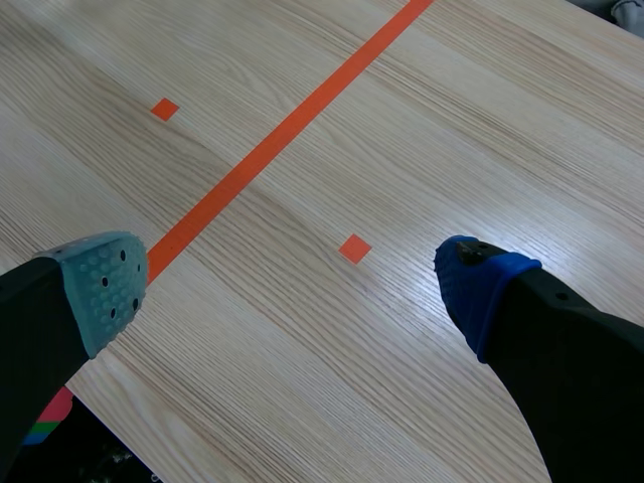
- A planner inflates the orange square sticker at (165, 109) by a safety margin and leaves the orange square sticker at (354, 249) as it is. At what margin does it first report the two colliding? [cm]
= 20.0
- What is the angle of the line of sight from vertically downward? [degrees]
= 21
